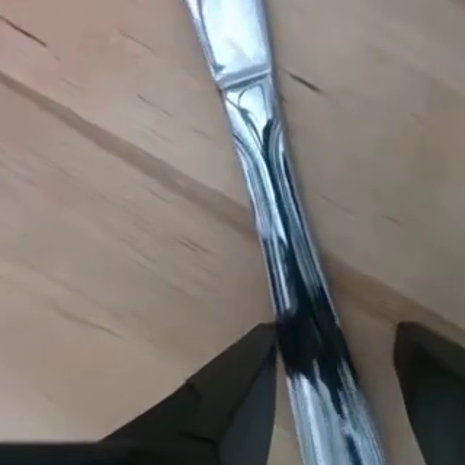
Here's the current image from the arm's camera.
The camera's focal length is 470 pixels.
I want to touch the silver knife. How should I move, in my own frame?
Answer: 0.2 cm to the left, 1.0 cm down and 1.9 cm back.
